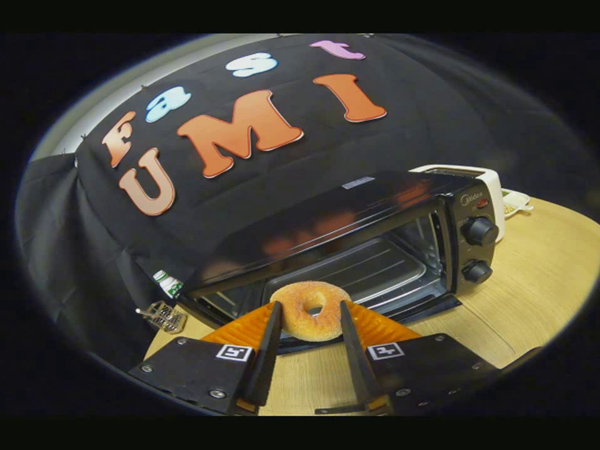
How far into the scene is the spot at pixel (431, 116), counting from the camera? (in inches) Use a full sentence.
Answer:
From where the picture was taken, the spot at pixel (431, 116) is about 21 in away.
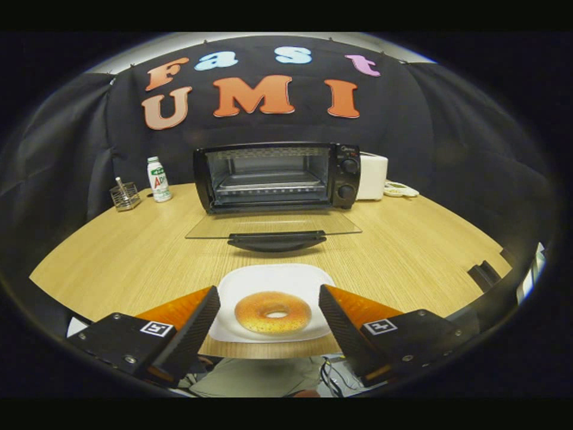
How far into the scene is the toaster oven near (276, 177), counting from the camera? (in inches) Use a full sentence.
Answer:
From where the picture was taken, the toaster oven near (276, 177) is about 21 in away.
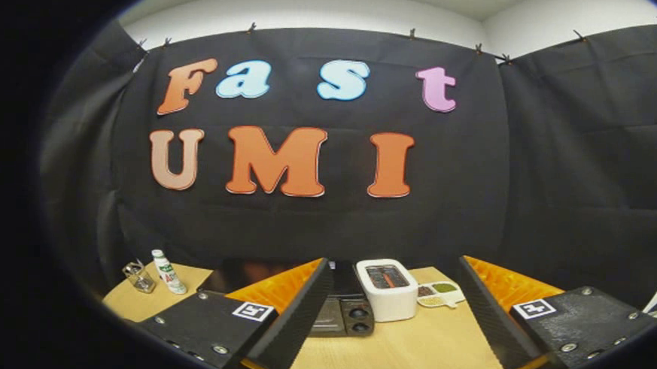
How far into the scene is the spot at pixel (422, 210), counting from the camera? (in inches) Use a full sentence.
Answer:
From where the picture was taken, the spot at pixel (422, 210) is about 35 in away.
